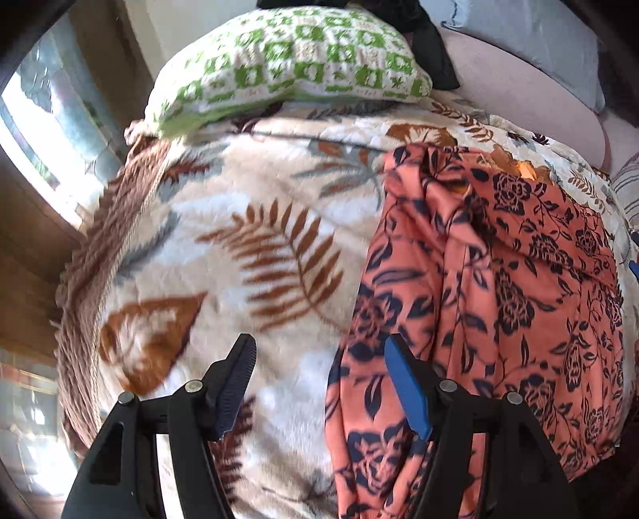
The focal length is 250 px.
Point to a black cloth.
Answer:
[431, 48]

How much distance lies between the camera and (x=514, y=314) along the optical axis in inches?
7.39

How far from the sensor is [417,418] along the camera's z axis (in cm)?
6.7

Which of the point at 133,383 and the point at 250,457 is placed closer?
the point at 250,457

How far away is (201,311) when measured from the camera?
21.0cm

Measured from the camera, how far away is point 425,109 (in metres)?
0.378

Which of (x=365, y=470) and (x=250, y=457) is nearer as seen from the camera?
(x=365, y=470)

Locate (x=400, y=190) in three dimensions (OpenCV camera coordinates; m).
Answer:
(0.085, -0.087, 0.234)

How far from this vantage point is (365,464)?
0.419 ft

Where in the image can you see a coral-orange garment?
(499, 288)

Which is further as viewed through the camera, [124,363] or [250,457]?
[124,363]

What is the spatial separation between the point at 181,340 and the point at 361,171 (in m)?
0.280

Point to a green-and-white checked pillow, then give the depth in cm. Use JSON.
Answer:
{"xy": [288, 67], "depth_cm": 26.8}

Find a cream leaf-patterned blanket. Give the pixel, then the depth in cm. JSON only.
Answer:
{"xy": [239, 248], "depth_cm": 24.3}

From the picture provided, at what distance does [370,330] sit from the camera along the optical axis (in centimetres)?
17.4

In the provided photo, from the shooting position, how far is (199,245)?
24.9cm

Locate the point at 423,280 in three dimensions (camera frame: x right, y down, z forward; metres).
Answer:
(0.083, 0.005, 0.182)

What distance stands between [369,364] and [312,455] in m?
0.087

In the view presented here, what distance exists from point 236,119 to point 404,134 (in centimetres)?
27.8

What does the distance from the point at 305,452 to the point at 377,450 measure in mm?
60

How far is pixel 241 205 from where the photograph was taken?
0.887 ft
